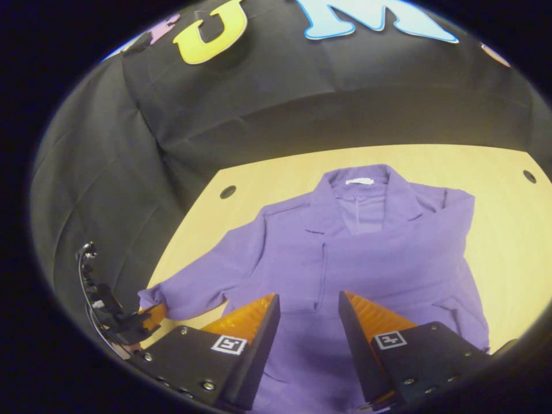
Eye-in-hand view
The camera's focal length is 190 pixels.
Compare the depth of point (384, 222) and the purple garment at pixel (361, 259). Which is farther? Looks like point (384, 222).
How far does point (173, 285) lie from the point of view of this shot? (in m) The depth is 0.31 m.
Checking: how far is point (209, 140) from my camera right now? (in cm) 59 cm from the camera.
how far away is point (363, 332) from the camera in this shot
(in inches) About 3 in.
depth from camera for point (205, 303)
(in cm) Roughly 27 cm from the viewpoint.
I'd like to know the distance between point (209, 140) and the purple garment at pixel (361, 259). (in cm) Just about 62 cm.
